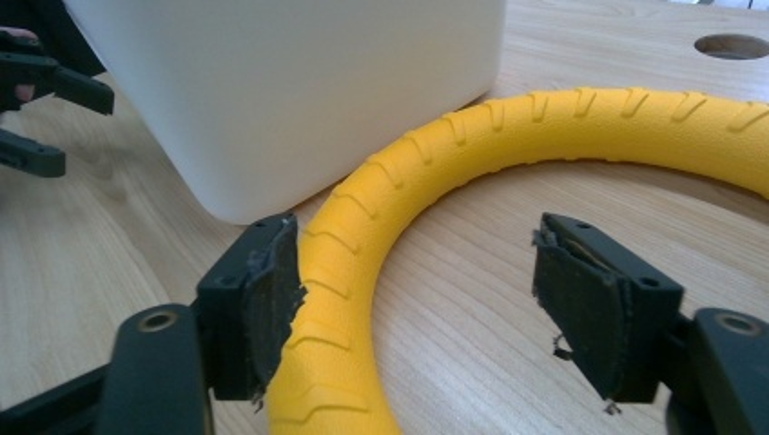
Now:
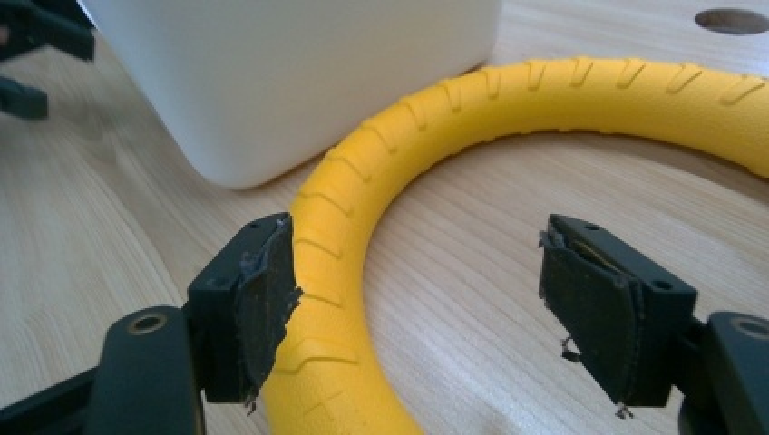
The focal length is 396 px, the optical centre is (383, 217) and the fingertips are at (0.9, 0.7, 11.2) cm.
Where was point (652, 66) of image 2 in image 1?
[655, 95]
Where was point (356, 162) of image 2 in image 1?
[362, 198]
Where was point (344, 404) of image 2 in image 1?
out of view
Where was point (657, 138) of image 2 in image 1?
[666, 165]
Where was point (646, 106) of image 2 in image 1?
[652, 134]
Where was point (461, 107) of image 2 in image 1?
[466, 140]
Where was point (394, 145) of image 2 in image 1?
[400, 181]
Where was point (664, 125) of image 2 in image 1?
[672, 153]
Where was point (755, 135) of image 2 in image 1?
[766, 161]
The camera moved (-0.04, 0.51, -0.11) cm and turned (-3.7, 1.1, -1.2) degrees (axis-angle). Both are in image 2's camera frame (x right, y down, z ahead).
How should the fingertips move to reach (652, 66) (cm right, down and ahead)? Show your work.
In image 1: (655, 95)
Lens distortion: small
Without the rotation = (655, 95) rotated by (3.7, -1.1, 1.2) degrees = (652, 74)
Shift in y = 74 - 66 = 8 px, too small to triangulate
Depth by eye ~ 20.9 cm
Right of the camera ~ 14.3 cm
Down from the camera ~ -8.1 cm
Offset = (right, down, depth) - fingertips = (14.3, -8.1, 20.9) - (0.9, 0.7, 11.2) = (13.4, -8.8, 9.7) cm
Between the fingers? no
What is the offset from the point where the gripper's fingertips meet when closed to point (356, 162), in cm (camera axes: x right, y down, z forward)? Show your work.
In image 1: (362, 198)
Lens distortion: small
Without the rotation = (362, 198) rotated by (3.7, -1.1, 1.2) degrees = (355, 172)
Shift in y = 172 - 162 = 10 px
Pixels from centre = 172 - 217 = -45 px
Depth = (focal length * move down - pixels from centre * move ahead) / shift = (396 * 0.51 - (-45) * (-0.11)) / 10 = (201.96 - 4.95) / 10 = 197.01 / 10 = 19.7 cm
Right of the camera = (x - centre x) * depth / focal length = (356 - 383) * 19.7 / 396 = -1.3 cm
Down from the camera = (y - centre y) * depth / focal length = (162 - 217) * 19.7 / 396 = -2.7 cm
Offset = (right, down, depth) - fingertips = (-1.3, -2.7, 19.7) - (0.9, 0.7, 11.2) = (-2.2, -3.4, 8.5) cm
Between the fingers? no
